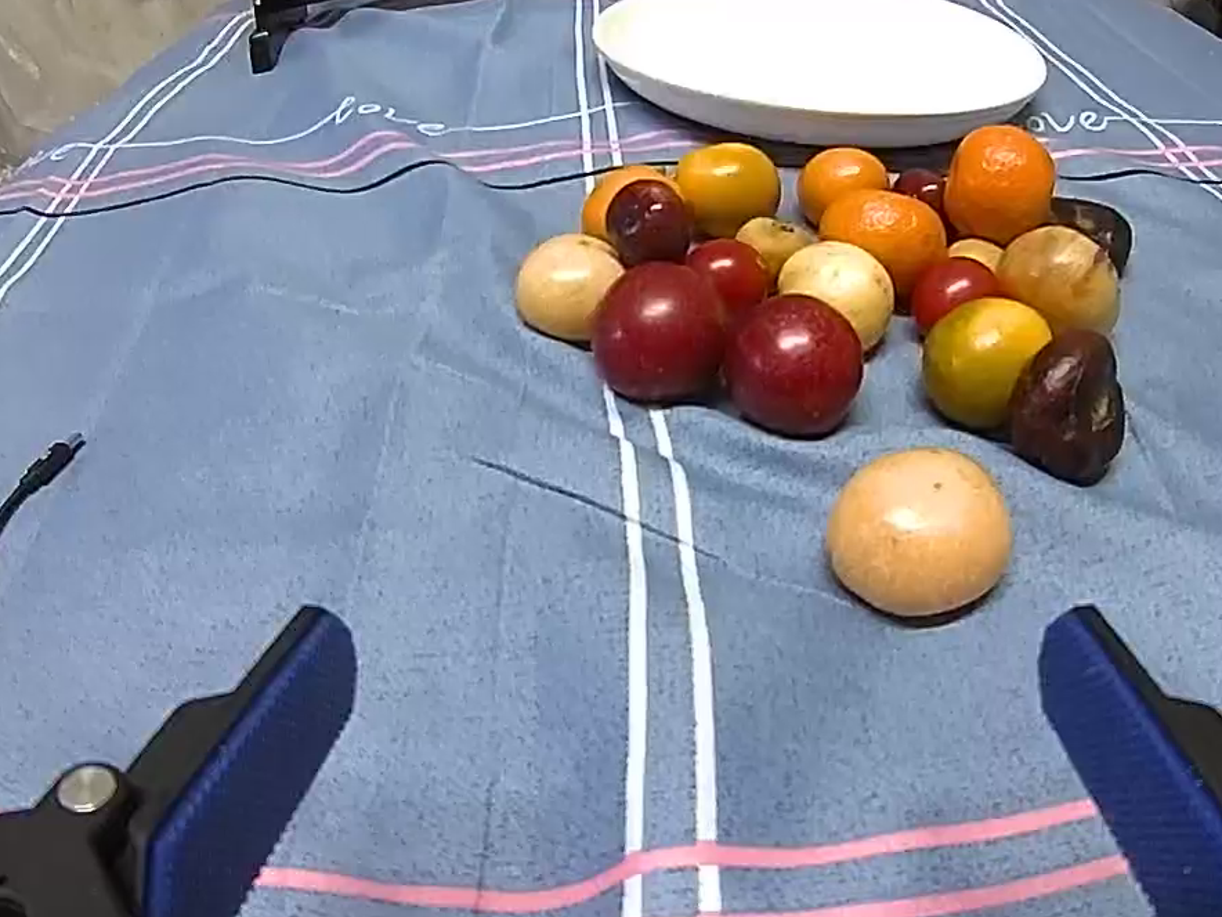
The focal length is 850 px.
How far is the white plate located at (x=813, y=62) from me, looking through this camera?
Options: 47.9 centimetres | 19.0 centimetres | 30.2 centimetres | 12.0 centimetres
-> 47.9 centimetres
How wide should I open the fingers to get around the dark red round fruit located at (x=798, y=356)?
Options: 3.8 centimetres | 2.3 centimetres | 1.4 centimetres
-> 3.8 centimetres
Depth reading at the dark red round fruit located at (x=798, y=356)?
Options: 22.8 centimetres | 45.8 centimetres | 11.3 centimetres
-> 22.8 centimetres
